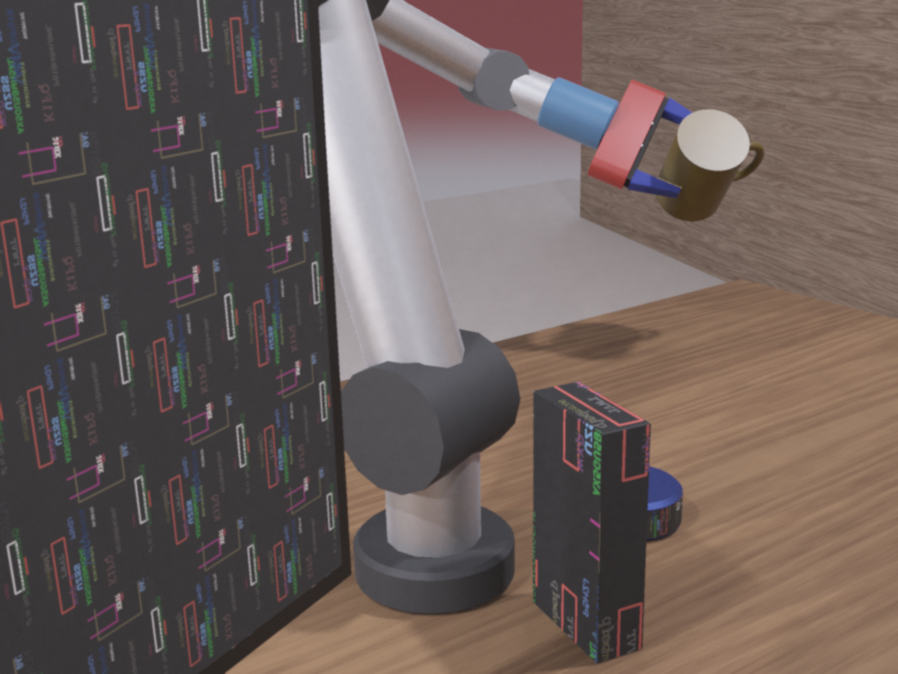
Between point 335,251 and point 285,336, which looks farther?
point 335,251

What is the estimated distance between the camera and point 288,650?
0.76 meters

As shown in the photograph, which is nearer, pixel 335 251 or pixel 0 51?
pixel 0 51

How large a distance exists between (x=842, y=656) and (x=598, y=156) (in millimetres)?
652

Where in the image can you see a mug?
(706, 163)

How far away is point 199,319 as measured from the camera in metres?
0.48

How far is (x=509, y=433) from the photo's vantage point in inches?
43.86

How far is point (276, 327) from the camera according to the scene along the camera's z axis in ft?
1.73

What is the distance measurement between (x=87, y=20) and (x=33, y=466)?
0.17 meters

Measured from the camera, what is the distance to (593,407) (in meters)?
0.73

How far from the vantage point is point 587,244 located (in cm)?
531.4

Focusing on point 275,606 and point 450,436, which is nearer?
point 275,606

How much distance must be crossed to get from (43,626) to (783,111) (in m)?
4.04

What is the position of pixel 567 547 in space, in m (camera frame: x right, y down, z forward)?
(0.082, 0.144, 0.749)

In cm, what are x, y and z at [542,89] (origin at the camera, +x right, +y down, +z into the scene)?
(10.8, -28.4, 125.0)

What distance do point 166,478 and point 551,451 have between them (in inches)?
13.16

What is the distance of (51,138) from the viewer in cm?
40.0

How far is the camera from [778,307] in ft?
4.94
